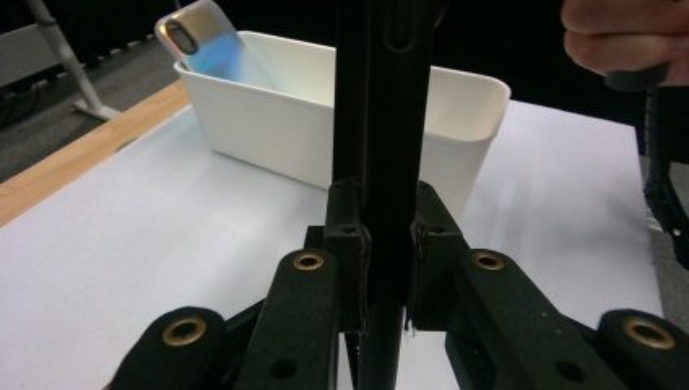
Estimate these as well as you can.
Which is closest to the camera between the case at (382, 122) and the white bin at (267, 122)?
the case

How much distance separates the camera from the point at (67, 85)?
179 cm

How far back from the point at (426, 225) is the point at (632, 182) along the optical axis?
25 cm

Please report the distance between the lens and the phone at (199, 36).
32 cm

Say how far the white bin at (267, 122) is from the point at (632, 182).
35 cm

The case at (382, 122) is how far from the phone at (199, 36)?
31 cm

